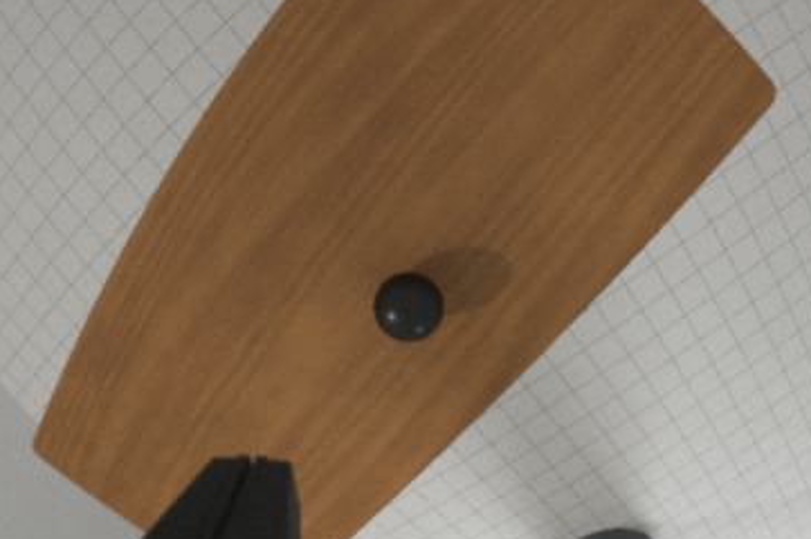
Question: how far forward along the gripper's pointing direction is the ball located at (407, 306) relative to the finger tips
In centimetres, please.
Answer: 21.1 cm or so.

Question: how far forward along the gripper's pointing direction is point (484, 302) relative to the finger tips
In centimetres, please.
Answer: 25.1 cm or so.

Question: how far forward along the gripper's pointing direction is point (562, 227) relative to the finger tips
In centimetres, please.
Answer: 25.3 cm or so.

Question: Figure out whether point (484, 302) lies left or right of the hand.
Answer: Right, that's it.

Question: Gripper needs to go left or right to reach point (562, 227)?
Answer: Point (562, 227)? right.

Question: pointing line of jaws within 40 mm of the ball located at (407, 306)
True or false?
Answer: false

